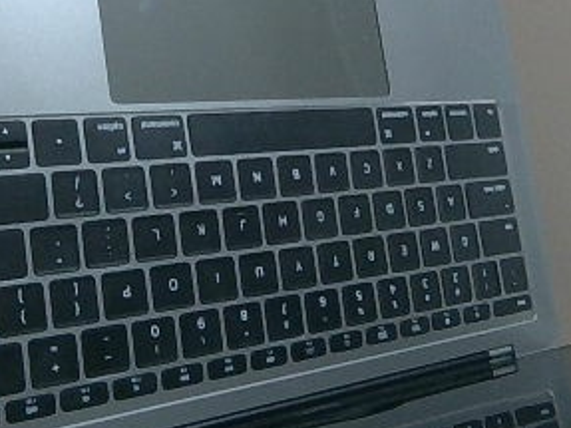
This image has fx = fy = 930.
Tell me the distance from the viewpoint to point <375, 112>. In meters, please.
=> ~0.409 meters
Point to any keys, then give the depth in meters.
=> <229, 281>, 0.358 meters
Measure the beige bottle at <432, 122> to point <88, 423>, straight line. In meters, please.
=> This photo doesn't show any beige bottle.
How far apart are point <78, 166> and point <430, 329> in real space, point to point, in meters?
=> ~0.174 meters
